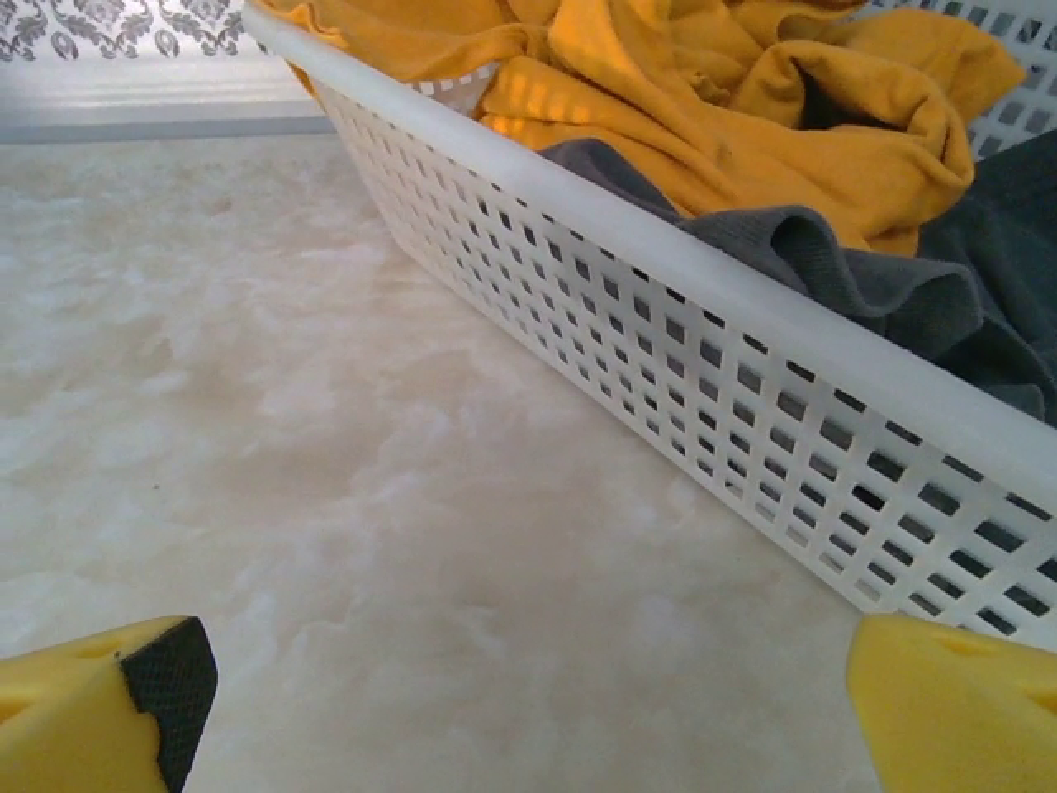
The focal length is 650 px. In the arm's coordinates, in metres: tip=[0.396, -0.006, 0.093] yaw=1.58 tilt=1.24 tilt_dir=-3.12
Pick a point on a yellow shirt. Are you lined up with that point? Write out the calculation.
Yellow shirt: pixel (661, 76)
Spot straight below the gripper: below the picture
Gap right in the picture ≈ 0.041 m
Gap up in the picture ≈ 0.171 m
Picture right, in the arm's axes = (cos(yaw), sin(yaw)) = (cos(1.58), sin(1.58)) = (-0.009, 1.000)
Picture up, in the arm's axes = (-sin(yaw), cos(yaw)) = (-1.000, -0.009)
Move = gap right × picture right + gap up × picture up = 0.041 × (-0.009, 1.000) + 0.171 × (-1.000, -0.009) = (-0.171, 0.039) m
Goal = tip + move = (0.396, -0.006) + (-0.171, 0.039) = (0.225, 0.033) m
Distance to move = √((-0.171)² + 0.039²) = 0.175 m
Lined up (within 0.02 m)? 0.175 ≥ 0.02, so no
